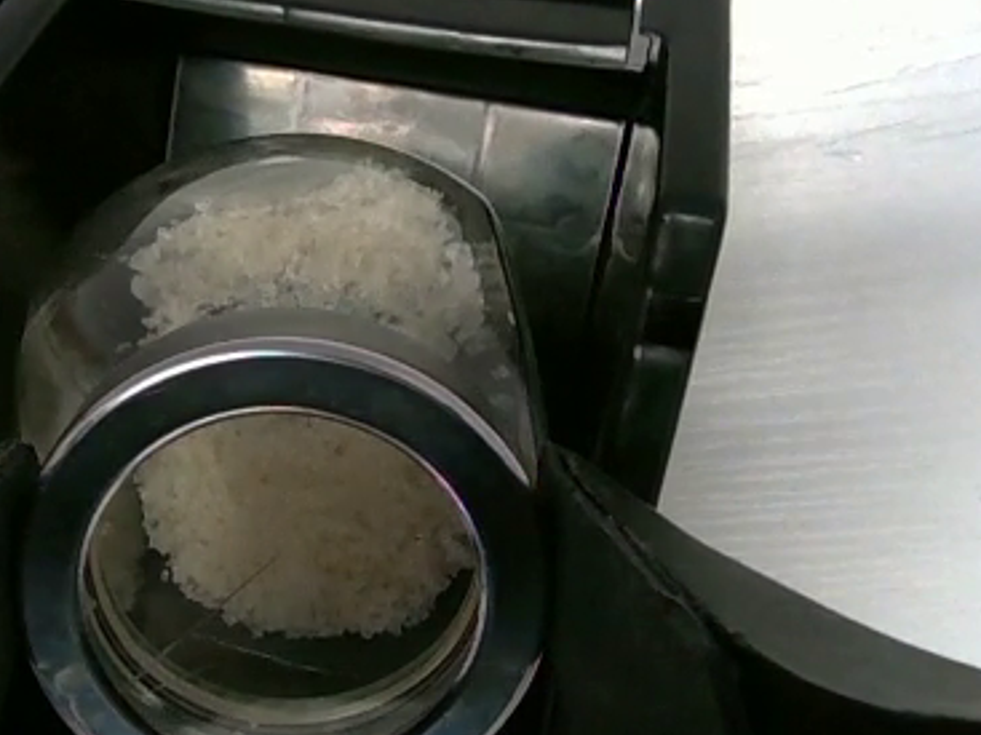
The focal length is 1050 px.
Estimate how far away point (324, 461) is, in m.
0.139
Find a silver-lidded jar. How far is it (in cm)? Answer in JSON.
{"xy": [284, 575], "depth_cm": 14.2}
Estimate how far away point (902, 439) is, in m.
0.217
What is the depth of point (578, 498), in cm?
12.7
